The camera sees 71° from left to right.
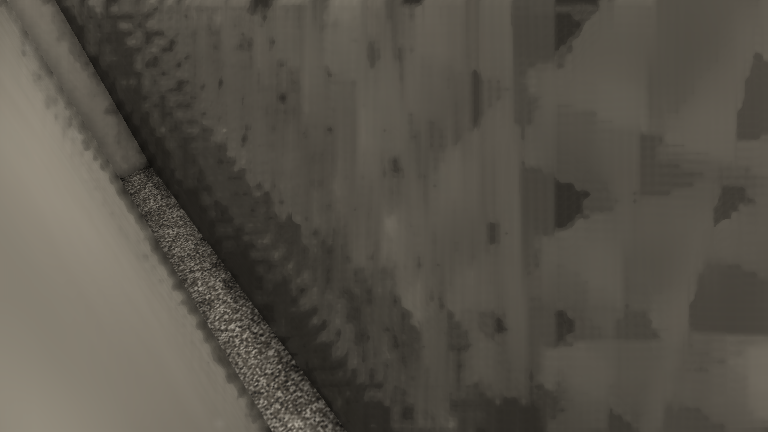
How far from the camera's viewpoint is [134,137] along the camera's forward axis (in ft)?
6.567

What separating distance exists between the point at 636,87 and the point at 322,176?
24.3 centimetres

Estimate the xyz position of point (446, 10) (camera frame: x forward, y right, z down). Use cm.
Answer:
(15.9, 1.9, -6.1)

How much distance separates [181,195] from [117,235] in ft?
4.248

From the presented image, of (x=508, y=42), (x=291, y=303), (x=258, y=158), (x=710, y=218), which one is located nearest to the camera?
(x=710, y=218)

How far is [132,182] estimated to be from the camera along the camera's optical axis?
201.9 cm

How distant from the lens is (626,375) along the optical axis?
0.589ft

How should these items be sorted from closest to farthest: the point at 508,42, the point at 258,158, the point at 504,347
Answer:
the point at 508,42, the point at 504,347, the point at 258,158

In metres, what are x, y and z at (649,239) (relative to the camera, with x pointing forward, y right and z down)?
(0.140, 0.069, 0.006)

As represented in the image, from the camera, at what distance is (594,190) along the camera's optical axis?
0.483 ft

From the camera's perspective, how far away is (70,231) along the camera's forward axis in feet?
0.485

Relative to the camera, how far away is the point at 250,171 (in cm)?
52.7

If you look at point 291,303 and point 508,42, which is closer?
point 508,42

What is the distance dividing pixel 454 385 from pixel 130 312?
0.228 metres

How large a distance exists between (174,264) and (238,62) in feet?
4.454

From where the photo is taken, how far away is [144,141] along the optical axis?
64.51 inches

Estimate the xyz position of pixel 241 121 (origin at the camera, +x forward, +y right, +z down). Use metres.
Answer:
(0.449, -0.119, -0.079)

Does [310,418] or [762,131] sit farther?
[310,418]

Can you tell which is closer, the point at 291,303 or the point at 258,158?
the point at 258,158

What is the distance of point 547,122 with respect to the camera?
0.149m

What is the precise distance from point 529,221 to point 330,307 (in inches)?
15.45

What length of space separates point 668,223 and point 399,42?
0.351 feet

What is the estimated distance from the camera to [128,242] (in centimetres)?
34.8
